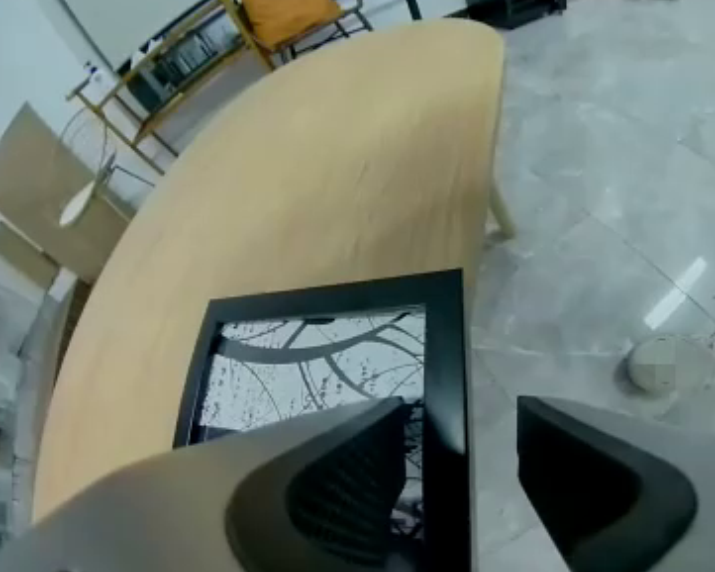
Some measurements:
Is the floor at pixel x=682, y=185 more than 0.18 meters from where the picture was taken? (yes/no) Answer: Yes
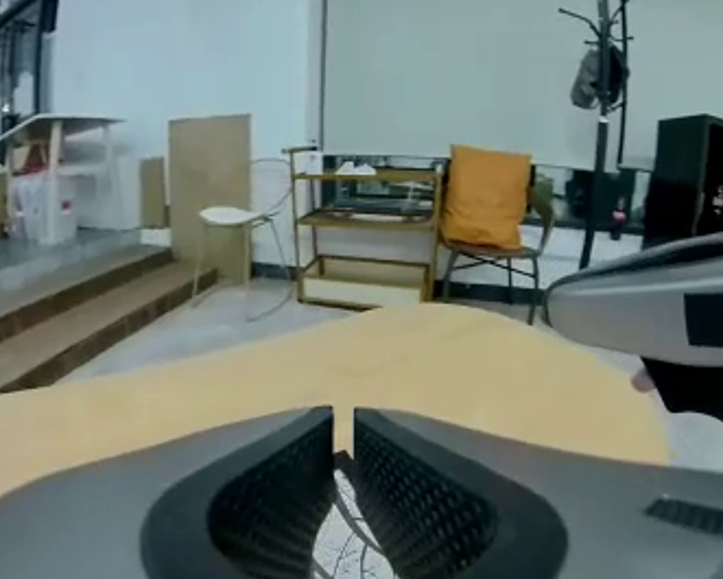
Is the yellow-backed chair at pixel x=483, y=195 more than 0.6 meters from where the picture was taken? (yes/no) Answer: Yes
